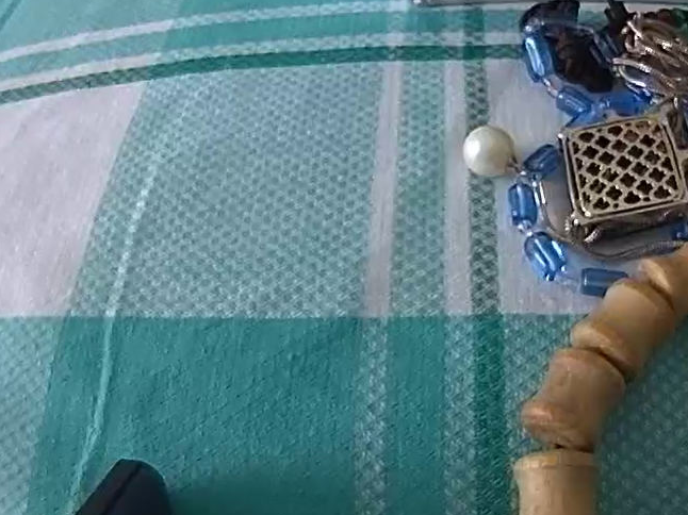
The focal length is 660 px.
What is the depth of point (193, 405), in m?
0.119
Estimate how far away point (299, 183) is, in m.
0.146
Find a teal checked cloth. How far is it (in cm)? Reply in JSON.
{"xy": [126, 179], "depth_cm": 14.9}
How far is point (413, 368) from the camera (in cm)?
12.4
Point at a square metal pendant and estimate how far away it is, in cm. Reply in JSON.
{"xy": [622, 164], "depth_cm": 13.5}
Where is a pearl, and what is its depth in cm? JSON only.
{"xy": [487, 150], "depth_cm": 14.2}
